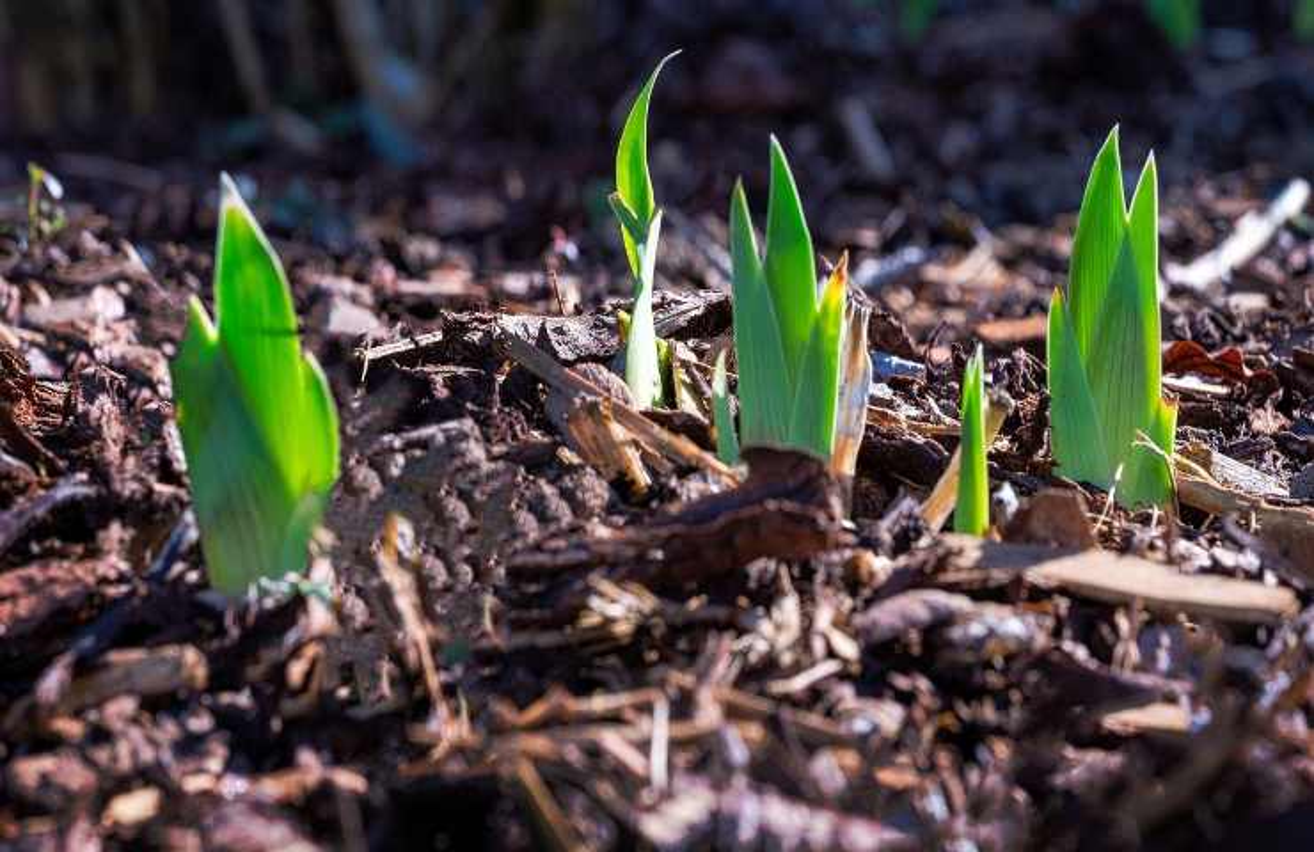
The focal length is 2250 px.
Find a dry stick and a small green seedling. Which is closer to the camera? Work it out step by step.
Dry stick: pixel (617, 410), depth ~ 48.4 cm
Small green seedling: pixel (253, 414), depth ~ 42.9 cm
Comparison: 42.9 < 48.4
Closer to the camera: small green seedling
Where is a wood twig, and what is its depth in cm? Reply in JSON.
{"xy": [1242, 240], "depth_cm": 80.2}
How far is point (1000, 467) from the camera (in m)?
0.52
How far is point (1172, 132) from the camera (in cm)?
103.1
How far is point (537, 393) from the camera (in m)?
0.51
